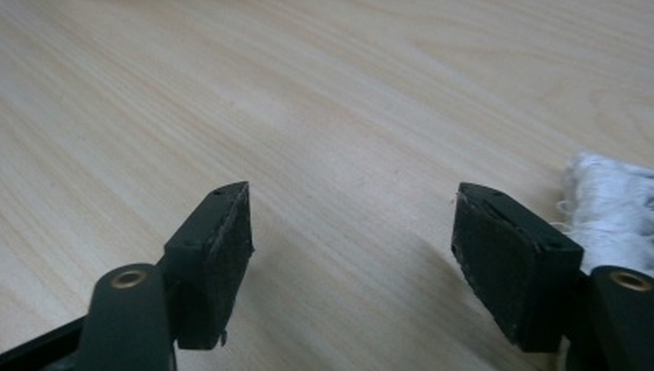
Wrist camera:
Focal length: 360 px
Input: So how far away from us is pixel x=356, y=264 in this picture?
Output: 11.1cm.
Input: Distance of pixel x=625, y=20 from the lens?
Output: 17.3cm.
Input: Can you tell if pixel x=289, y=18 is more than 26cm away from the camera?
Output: Nope.
